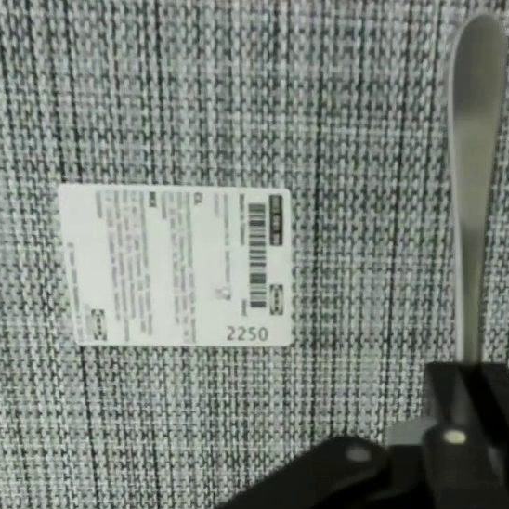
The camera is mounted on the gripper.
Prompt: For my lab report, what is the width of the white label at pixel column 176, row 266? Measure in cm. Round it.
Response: About 6 cm

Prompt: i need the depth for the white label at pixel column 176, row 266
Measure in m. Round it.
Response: About 0.19 m

